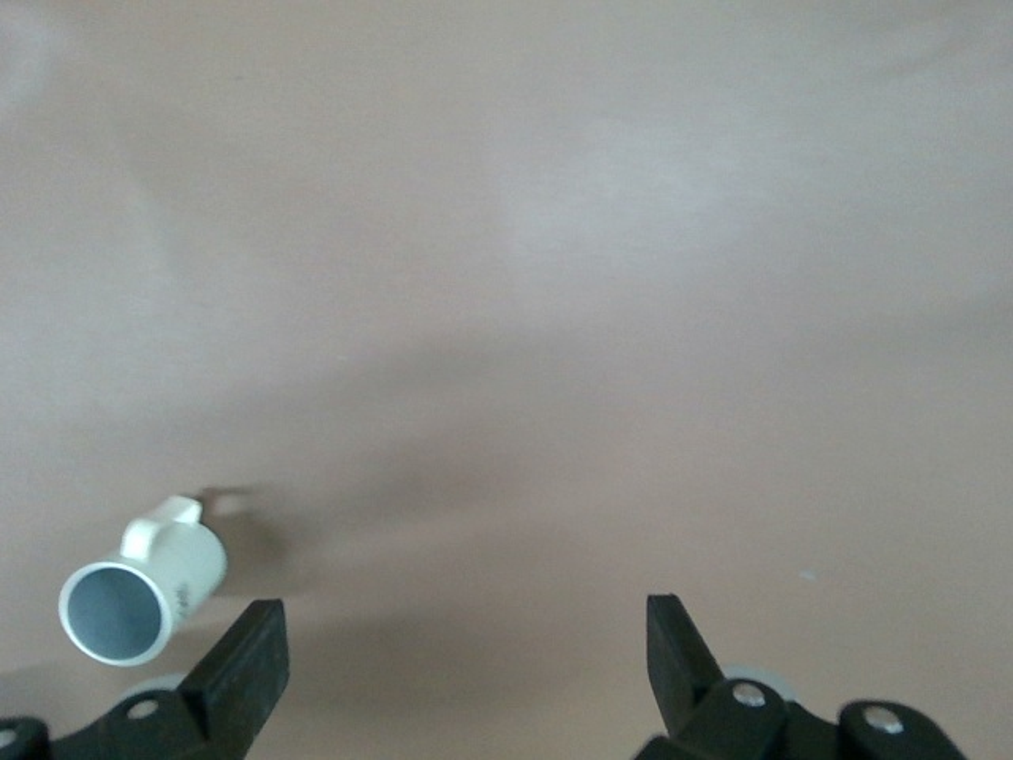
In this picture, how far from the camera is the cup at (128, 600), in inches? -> ~19 inches.
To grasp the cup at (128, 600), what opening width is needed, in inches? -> ~3 inches.
